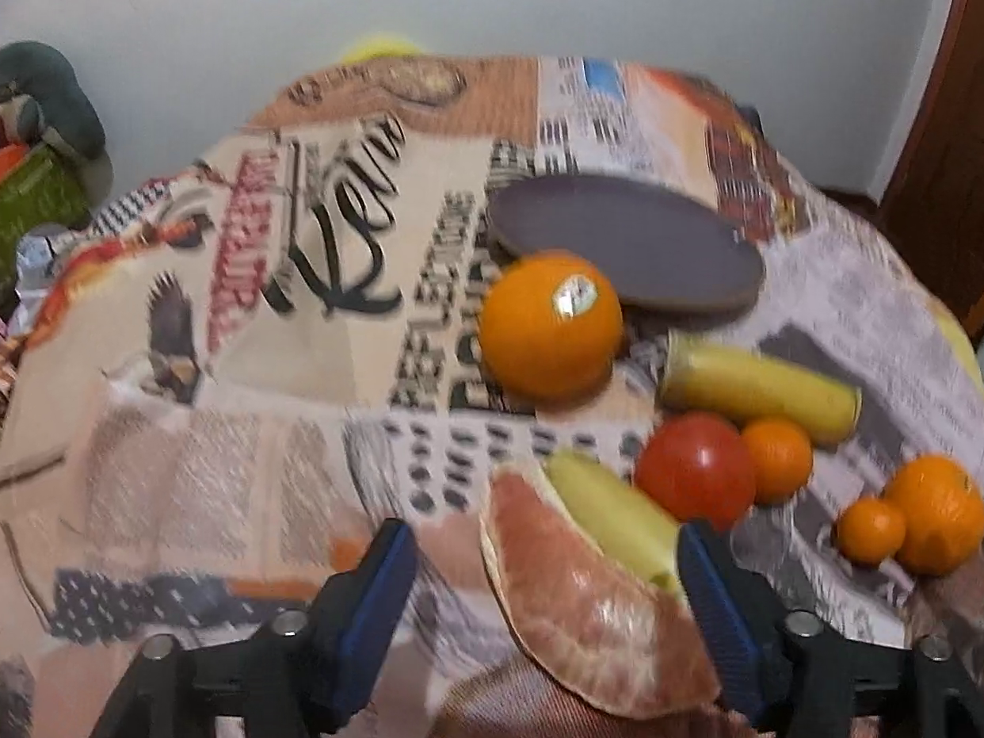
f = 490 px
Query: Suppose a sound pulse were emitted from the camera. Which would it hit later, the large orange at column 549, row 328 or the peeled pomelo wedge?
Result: The large orange.
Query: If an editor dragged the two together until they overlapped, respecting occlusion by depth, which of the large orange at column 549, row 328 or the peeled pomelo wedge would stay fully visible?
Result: The peeled pomelo wedge.
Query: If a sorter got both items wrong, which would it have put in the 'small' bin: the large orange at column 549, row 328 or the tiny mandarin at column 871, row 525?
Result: The large orange.
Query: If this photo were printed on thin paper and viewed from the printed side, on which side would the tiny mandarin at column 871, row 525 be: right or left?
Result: Right.
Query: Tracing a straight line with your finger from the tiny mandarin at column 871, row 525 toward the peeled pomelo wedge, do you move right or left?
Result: Left.
